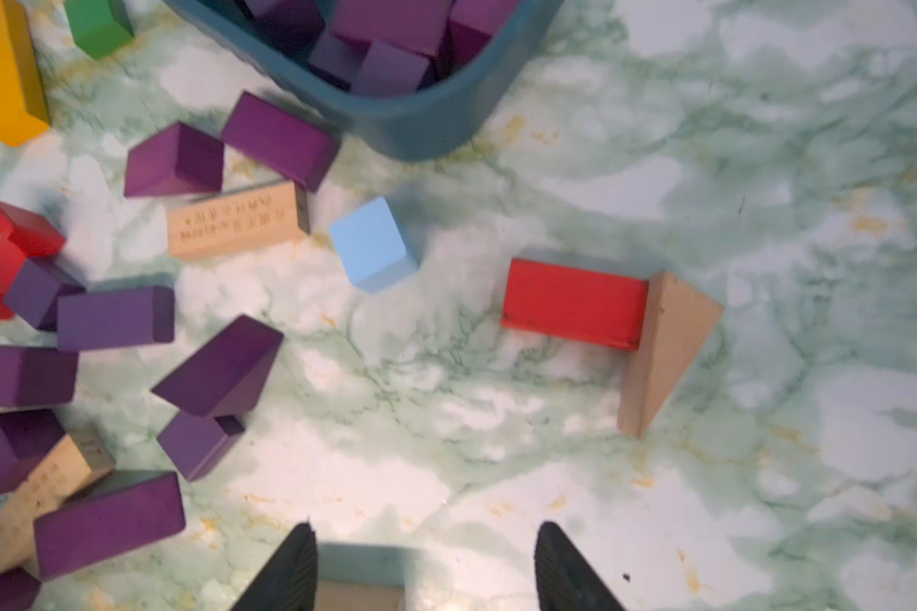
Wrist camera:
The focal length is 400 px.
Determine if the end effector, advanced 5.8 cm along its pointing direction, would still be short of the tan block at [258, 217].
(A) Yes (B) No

(A)

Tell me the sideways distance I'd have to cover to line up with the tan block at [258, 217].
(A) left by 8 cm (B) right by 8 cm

(A)

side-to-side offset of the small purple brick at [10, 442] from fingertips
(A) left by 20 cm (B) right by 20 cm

(A)

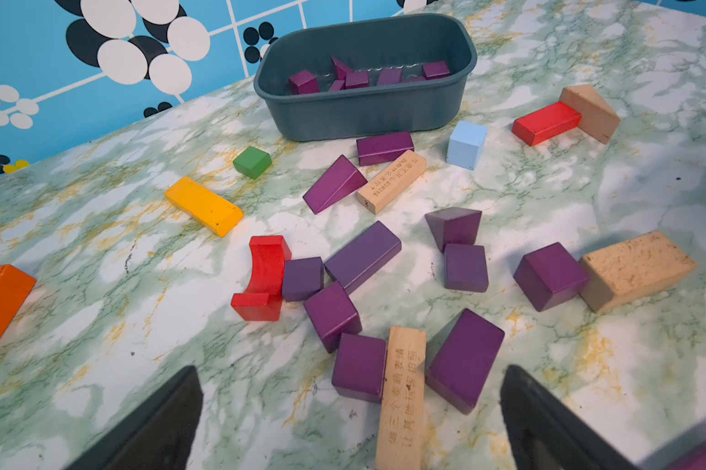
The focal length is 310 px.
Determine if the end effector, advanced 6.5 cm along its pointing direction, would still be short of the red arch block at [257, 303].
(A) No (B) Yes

(B)

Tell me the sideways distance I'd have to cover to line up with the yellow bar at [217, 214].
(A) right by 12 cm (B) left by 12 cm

(B)

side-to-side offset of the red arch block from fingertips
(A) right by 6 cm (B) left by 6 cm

(B)

